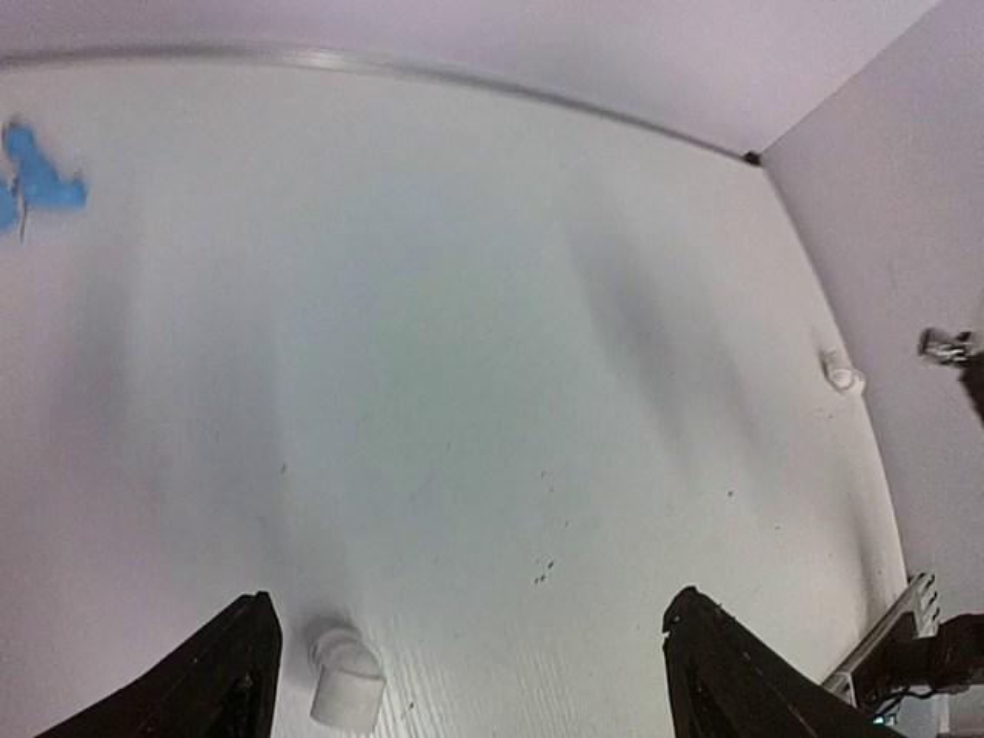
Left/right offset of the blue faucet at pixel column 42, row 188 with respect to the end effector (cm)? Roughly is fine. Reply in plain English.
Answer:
My estimate is 30 centimetres left.
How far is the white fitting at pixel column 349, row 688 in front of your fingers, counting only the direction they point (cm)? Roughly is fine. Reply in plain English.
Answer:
Still 6 centimetres.
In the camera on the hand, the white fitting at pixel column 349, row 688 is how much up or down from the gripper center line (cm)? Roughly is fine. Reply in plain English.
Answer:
Just 15 centimetres down.
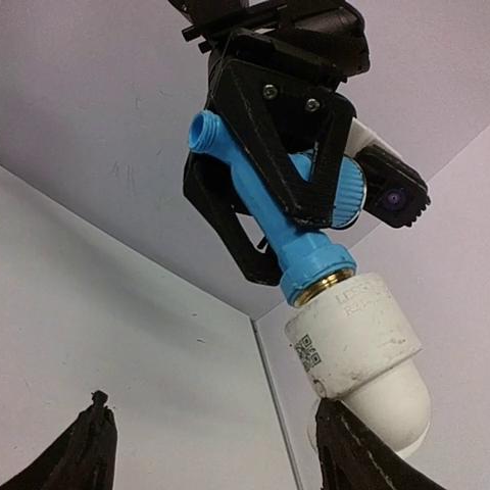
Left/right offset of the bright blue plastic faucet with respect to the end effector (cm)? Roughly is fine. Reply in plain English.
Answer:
My estimate is 3 centimetres right.
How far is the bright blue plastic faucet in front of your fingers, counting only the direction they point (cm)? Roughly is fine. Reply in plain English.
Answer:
Still 3 centimetres.
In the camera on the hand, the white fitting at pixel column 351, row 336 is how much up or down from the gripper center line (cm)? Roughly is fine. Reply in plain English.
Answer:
Just 3 centimetres up.
